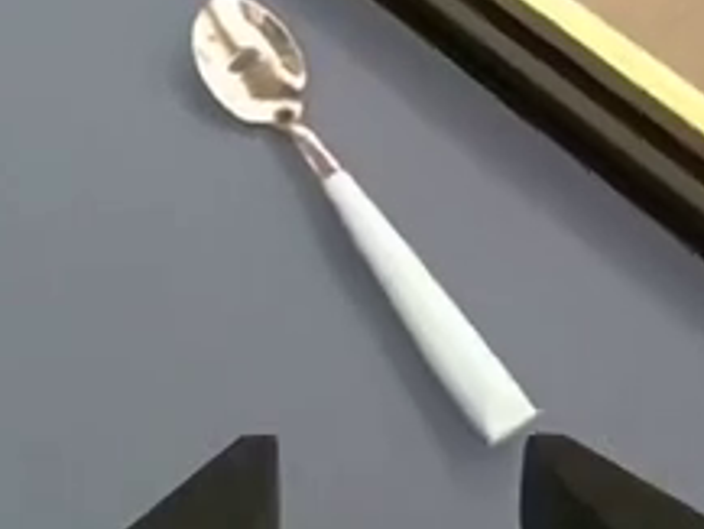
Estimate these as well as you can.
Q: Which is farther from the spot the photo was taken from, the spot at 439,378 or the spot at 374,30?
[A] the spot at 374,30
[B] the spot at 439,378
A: [A]
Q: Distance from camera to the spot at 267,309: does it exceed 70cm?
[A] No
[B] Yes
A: [A]
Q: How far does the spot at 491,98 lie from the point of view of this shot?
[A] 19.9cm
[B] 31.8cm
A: [B]
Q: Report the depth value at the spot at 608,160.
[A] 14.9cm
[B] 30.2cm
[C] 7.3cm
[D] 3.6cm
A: [B]
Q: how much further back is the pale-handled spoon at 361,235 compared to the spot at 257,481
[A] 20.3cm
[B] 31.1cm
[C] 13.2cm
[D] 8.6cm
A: [A]
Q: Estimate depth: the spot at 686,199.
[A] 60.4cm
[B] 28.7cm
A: [B]
